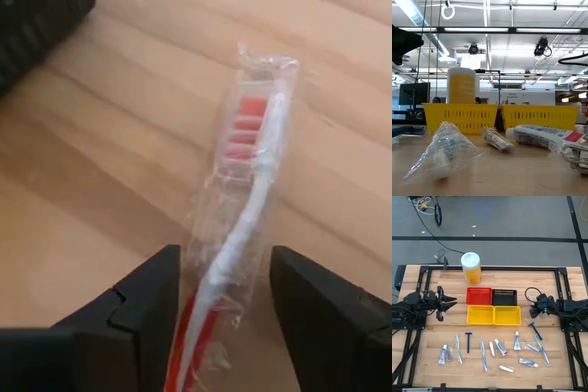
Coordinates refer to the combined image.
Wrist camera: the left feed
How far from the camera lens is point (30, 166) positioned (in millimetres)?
134

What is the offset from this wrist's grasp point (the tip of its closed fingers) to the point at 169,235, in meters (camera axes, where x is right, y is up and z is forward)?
(-0.021, 0.006, 0.008)

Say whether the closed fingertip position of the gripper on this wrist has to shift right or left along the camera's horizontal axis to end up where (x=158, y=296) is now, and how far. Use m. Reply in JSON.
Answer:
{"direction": "left", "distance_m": 0.020}

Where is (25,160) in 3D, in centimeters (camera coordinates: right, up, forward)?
(-6.5, 1.3, 13.6)

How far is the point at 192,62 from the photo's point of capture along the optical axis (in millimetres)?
142

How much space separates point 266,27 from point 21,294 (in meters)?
0.136

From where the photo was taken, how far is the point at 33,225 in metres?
0.125

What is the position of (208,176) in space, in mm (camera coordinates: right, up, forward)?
(4, 7, 122)

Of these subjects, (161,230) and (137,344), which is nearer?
(137,344)

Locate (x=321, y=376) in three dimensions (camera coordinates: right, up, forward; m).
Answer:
(0.026, -0.038, 0.073)

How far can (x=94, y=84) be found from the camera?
145 mm

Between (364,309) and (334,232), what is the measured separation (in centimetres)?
4.7

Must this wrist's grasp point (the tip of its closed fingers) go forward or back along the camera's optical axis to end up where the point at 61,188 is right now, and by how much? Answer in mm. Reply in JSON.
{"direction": "forward", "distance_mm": 20}

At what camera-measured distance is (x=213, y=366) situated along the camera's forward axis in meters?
0.102

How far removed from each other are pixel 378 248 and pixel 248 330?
4.7 cm

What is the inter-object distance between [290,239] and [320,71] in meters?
0.066

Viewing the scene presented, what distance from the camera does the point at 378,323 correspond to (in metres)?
0.061

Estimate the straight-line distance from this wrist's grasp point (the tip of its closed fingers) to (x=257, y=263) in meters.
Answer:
0.008

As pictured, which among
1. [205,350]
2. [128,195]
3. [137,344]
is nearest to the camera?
[137,344]

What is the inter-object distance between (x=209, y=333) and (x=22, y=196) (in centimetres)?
8.3

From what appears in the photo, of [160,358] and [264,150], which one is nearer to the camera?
[160,358]

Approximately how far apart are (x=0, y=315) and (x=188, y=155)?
3.22 inches

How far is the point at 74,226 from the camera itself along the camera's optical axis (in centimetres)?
12.3

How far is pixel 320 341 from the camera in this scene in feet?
0.242

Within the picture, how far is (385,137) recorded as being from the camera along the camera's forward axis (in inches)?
4.70

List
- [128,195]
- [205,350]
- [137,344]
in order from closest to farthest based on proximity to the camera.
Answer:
[137,344]
[205,350]
[128,195]
